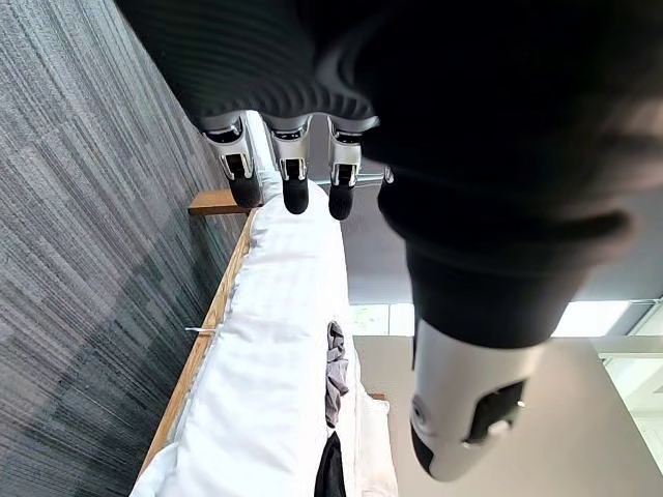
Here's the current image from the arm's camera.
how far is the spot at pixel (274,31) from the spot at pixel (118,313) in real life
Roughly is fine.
I get 95 centimeters.
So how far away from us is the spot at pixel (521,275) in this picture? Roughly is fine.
I'd estimate 7 centimeters.
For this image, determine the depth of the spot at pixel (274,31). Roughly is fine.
I'd estimate 6 centimeters.
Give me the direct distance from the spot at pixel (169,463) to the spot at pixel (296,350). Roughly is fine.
Close to 26 centimeters.
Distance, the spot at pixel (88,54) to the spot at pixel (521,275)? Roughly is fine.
Best guess: 99 centimeters.
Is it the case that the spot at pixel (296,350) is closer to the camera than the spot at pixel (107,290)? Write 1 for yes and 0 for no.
1
